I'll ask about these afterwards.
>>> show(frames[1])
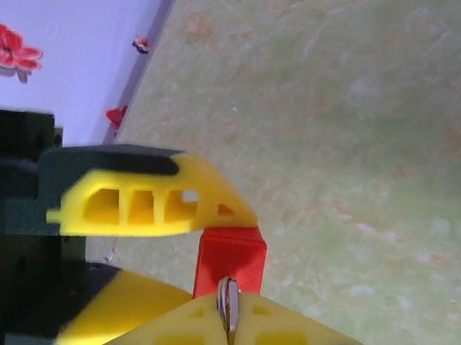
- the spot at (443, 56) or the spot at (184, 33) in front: the spot at (443, 56)
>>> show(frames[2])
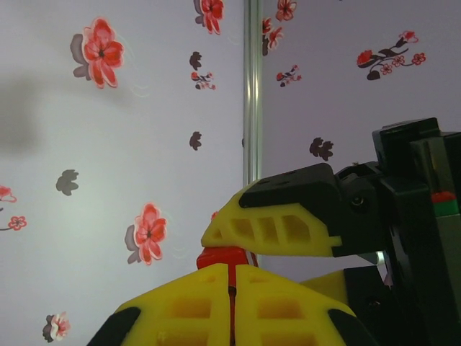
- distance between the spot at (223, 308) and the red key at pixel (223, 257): 5.5cm
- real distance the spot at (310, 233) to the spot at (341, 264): 56.1cm
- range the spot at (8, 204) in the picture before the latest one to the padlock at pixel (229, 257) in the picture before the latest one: 6.5cm
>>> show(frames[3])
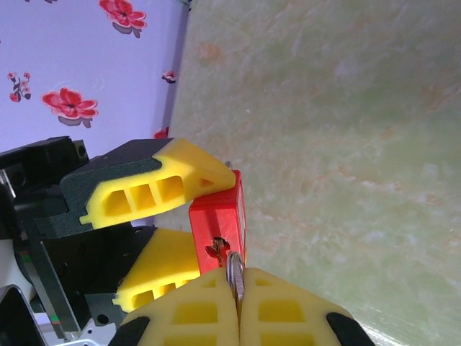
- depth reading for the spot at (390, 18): 30.8cm
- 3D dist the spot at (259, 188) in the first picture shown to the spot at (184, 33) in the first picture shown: 39.4cm
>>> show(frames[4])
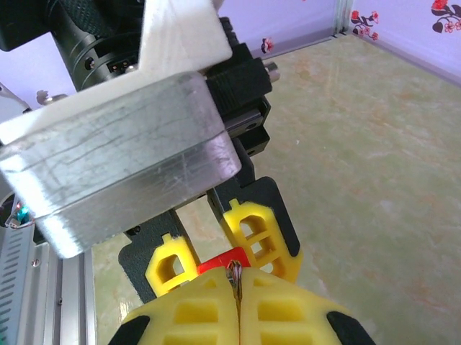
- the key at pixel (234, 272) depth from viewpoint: 8.6cm
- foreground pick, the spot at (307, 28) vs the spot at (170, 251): the spot at (170, 251)
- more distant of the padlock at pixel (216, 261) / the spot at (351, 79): the spot at (351, 79)
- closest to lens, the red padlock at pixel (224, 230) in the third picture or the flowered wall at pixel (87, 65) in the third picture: the red padlock
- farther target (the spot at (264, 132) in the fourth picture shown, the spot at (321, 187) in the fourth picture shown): the spot at (321, 187) in the fourth picture shown
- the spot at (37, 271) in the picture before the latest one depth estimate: 12.1cm
